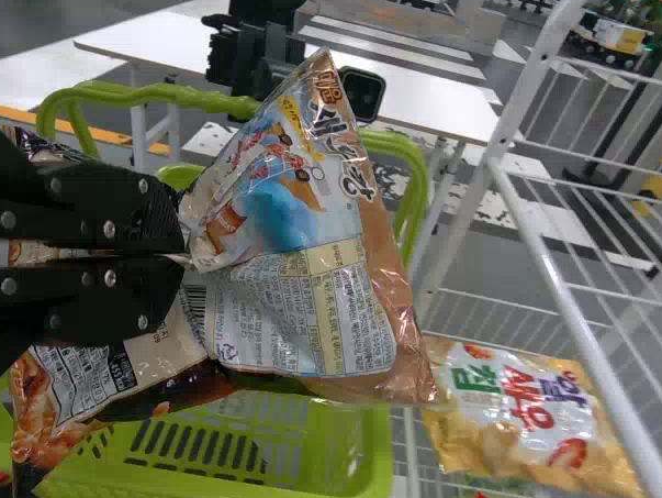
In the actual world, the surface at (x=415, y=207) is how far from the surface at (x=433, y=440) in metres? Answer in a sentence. The distance is about 0.261 m.
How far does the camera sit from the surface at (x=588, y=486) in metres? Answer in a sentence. That's 0.428 m.
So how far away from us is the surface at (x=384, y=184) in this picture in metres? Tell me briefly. Maybe 2.365 m.
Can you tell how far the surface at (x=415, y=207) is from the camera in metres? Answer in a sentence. The depth is 0.286 m.
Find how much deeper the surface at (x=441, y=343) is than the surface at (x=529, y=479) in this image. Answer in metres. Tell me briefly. About 0.101 m.
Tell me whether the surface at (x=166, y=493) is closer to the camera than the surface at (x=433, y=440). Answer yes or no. Yes.
